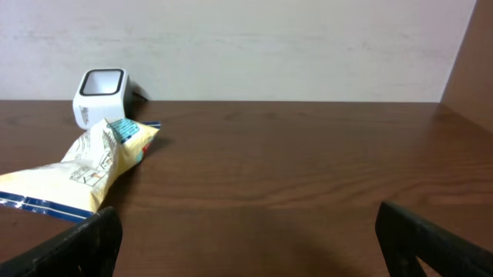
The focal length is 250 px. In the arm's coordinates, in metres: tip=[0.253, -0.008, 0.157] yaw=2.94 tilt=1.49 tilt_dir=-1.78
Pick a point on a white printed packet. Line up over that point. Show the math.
White printed packet: at (58, 189)
Going straight down, the gripper lands: below the image
Gap right in the image: about -0.196 m
Gap up in the image: about 0.136 m
Image right, in the arm's axes = (cos(yaw), sin(yaw)) = (cos(2.94), sin(2.94)) = (-0.980, 0.200)
Image up, in the arm's axes = (-sin(yaw), cos(yaw)) = (-0.200, -0.980)
Move = gap right * image right + gap up * image up = -0.196 * (-0.980, 0.200) + 0.136 * (-0.200, -0.980) = (0.165, -0.172) m
Goal = tip + move = (0.253, -0.008) + (0.165, -0.172) = (0.418, -0.180) m
Length of the move = sqrt(0.165^2 + (-0.172)^2) = 0.238 m
Already lined up (within 0.02 m)? 0.238 >= 0.02, so no
